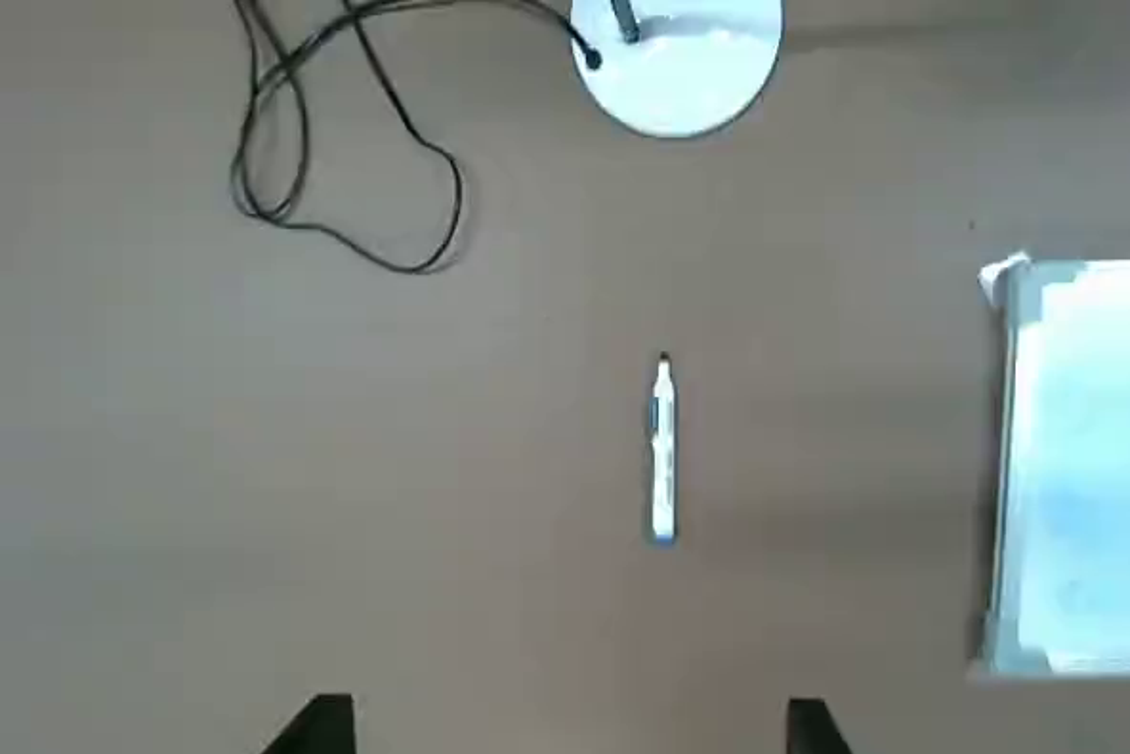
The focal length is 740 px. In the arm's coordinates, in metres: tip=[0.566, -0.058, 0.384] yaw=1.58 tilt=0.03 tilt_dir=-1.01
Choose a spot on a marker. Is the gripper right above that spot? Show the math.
Marker: pixel (659, 459)
Where the gripper would land: (626, 461)
Offset right in the picture ≈ 0.023 m
Offset up in the picture ≈ 0.002 m
Picture right, in the arm's axes = (cos(yaw), sin(yaw)) = (cos(1.58), sin(1.58)) = (-0.009, 1.000)
Picture up, in the arm's axes = (-sin(yaw), cos(yaw)) = (-1.000, -0.009)
Move = offset right · picture right + offset up · picture up = 0.023 · (-0.009, 1.000) + 0.002 · (-1.000, -0.009) = (-0.002, 0.023) m
Target = tip + move = (0.566, -0.058) + (-0.002, 0.023) = (0.564, -0.035) m
Length of the move = √((-0.002)² + 0.023²) = 0.023 m
Lined up (within 0.02 m)? 0.023 ≥ 0.02, so no
